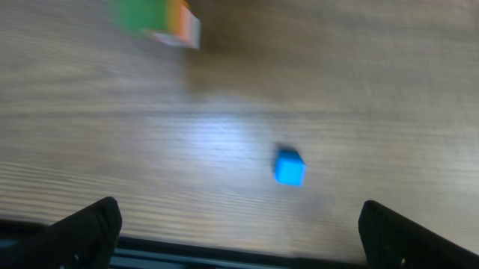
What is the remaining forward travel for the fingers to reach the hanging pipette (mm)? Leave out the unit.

not visible

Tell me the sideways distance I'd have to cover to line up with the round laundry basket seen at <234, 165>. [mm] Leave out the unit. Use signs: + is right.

not in the image

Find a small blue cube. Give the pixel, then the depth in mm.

<289, 168>, 261mm

